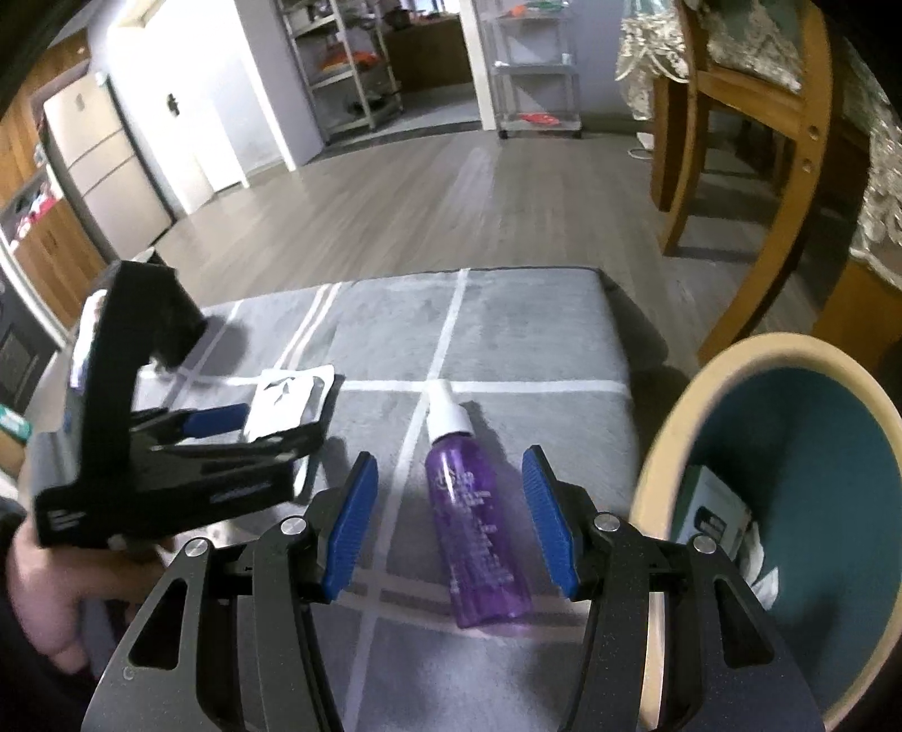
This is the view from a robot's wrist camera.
Input: In a Ken Burns effect going from the foil pack to the purple spray bottle at (474, 535), does the view drift right or left?
Output: Right
Input: Dragging both straight at the camera, does the foil pack reach it after the purple spray bottle at (474, 535)?
Output: Yes
Input: If I poke the foil pack on its left side, will it slide toward the centre of the photo?
Output: Yes
Input: Viewing this photo on a small screen that starts at the top and scrolls down, which of the foil pack or the purple spray bottle at (474, 535) comes into view last?
Output: The purple spray bottle
Input: Would a stick that only spans the distance from the camera to the purple spray bottle at (474, 535) be long enough to touch the foil pack from the camera?
Output: No
